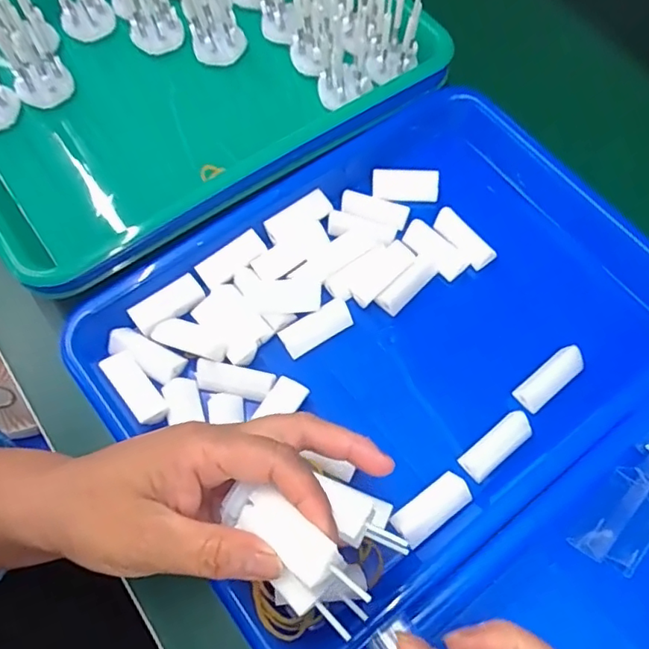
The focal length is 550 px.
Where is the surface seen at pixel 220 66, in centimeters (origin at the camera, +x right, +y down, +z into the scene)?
(-7.7, -19.3, 43.6)

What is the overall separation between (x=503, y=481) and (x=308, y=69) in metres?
0.321

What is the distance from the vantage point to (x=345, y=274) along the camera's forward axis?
0.359 meters

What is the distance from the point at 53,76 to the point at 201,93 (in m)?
0.102

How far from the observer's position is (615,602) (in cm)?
28.1

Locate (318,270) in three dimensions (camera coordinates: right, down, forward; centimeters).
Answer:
(-0.4, -3.4, 35.9)

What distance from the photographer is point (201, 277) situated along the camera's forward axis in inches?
14.10

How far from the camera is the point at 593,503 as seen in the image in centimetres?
29.1

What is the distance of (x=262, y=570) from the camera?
21.0 centimetres

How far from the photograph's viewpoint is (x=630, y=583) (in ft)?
0.923

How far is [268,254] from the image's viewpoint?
360mm

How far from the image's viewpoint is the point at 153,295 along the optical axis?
350 mm

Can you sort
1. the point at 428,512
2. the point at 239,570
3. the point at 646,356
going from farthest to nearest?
the point at 646,356 > the point at 428,512 > the point at 239,570

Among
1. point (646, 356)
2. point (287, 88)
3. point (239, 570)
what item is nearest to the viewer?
point (239, 570)

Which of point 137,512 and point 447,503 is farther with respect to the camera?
point 447,503

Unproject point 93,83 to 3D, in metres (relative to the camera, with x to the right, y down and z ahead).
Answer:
(-0.173, -0.179, 0.440)

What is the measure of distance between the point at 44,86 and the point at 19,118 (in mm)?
29

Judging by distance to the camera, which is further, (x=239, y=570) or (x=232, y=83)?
(x=232, y=83)

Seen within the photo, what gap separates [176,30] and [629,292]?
381mm

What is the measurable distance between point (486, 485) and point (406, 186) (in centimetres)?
20.9

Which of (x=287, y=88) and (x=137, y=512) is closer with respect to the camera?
(x=137, y=512)

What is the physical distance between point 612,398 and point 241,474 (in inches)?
8.62

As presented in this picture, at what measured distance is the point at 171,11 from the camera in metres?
0.429
